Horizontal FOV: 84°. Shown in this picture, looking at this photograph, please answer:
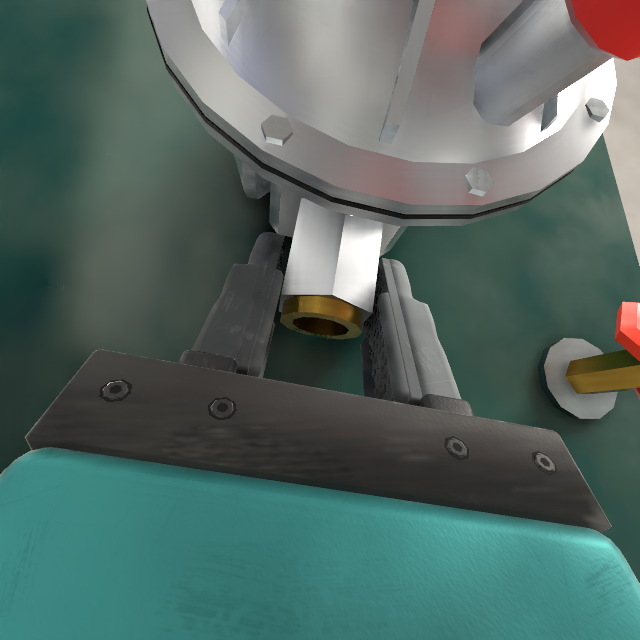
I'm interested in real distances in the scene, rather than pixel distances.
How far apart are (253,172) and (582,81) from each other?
10.3cm

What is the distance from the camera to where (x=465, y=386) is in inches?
6.46

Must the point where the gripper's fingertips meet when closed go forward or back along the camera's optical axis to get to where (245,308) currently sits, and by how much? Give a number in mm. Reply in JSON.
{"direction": "back", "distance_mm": 54}

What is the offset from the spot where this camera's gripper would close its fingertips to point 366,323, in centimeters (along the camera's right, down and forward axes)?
(1.6, 2.1, -0.7)

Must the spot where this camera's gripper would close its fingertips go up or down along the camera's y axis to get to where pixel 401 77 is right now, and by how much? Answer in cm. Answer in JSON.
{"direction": "up", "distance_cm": 2.9}

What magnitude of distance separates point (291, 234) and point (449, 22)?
0.338 ft

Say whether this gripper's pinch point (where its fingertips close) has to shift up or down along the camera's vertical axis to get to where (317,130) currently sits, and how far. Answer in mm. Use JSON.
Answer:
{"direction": "up", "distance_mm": 23}

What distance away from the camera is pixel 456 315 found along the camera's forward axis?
0.17 m

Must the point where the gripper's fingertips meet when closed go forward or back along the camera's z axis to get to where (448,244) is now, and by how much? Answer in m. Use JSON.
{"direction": "forward", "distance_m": 0.033}

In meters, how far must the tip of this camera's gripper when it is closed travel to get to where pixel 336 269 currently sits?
0.03

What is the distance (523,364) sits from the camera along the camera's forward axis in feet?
0.56

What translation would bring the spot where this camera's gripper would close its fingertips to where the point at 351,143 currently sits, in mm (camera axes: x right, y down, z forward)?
(4, -20, -74)

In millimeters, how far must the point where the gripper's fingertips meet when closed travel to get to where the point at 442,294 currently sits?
64

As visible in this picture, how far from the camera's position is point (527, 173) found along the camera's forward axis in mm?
86

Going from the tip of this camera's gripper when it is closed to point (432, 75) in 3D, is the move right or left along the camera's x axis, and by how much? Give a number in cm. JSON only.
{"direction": "right", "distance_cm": 2.0}

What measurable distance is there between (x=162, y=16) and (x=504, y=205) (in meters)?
0.09

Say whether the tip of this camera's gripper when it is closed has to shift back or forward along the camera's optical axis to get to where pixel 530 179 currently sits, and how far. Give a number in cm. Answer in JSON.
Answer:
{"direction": "back", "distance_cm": 6.6}

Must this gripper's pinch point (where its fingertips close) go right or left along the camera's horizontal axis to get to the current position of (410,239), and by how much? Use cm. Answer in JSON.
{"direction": "right", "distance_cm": 4.4}

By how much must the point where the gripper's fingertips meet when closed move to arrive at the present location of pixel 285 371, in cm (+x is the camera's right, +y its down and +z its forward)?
(-1.8, 4.2, 0.1)

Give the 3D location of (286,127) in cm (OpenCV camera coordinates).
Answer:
(-0.7, -4.2, 7.7)
